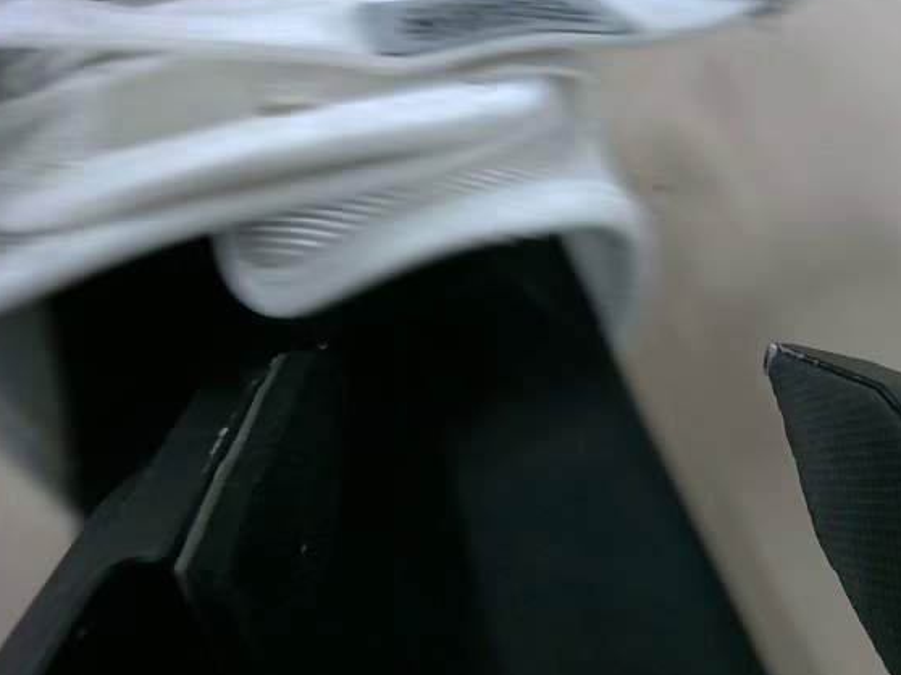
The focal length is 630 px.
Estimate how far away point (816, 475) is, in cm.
8.6
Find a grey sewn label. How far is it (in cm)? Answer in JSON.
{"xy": [491, 12], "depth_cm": 9.9}
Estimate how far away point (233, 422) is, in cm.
6.7
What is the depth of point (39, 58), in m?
0.093
